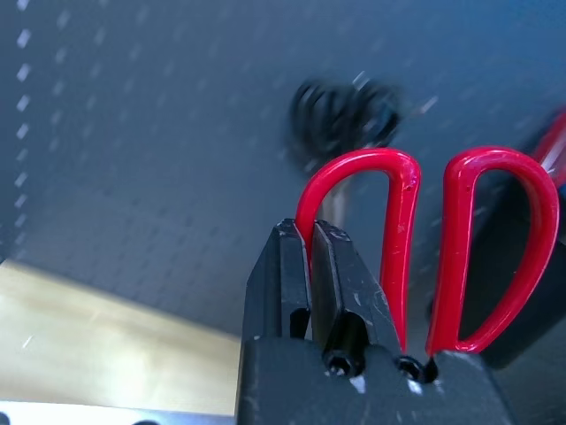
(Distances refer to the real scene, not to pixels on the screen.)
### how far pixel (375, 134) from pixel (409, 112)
37 mm

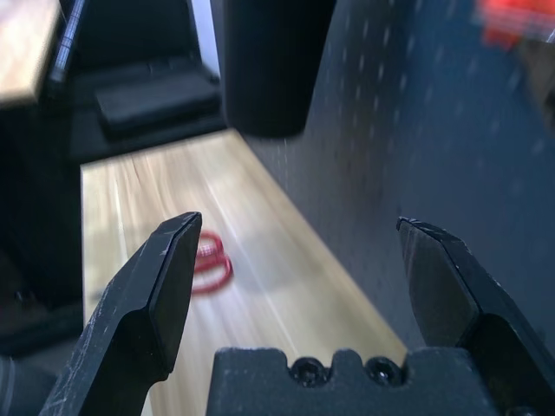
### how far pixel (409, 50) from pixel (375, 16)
42 mm

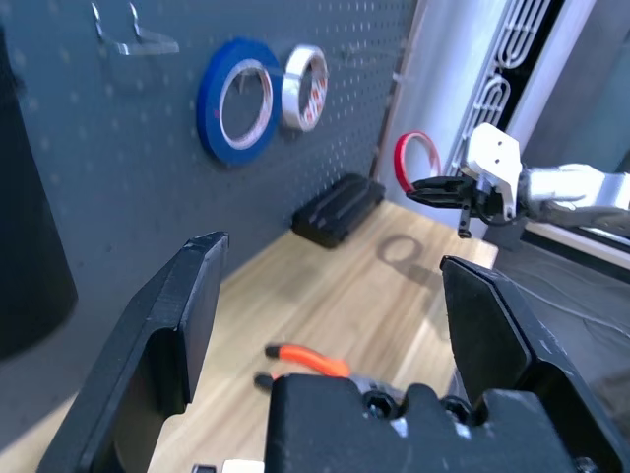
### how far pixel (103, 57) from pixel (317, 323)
335 mm

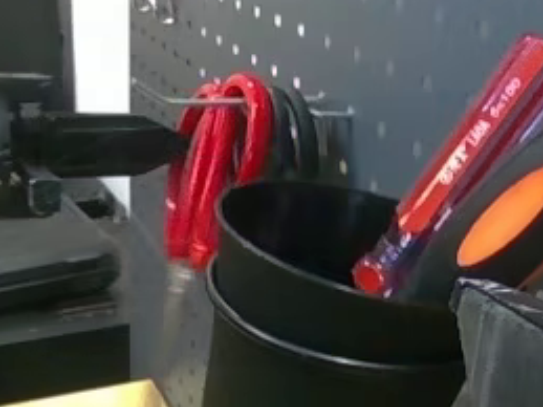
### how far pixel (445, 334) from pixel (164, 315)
447 mm

